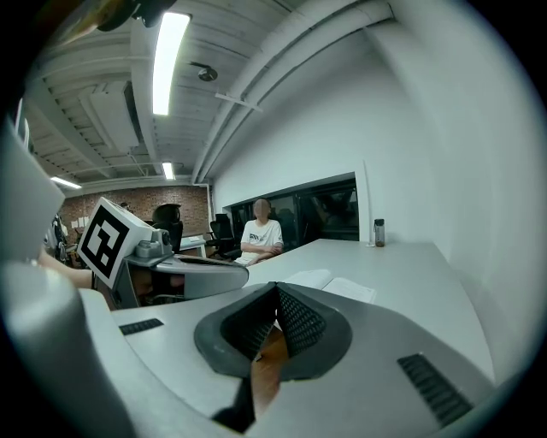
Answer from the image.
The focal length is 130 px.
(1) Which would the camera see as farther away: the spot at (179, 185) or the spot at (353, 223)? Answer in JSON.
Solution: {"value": "spot at (179, 185)"}
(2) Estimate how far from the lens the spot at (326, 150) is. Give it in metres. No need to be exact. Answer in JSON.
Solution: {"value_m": 1.1}
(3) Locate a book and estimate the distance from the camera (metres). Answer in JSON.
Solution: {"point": [330, 282], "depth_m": 0.5}
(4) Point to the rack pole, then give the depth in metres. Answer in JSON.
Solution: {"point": null, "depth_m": null}
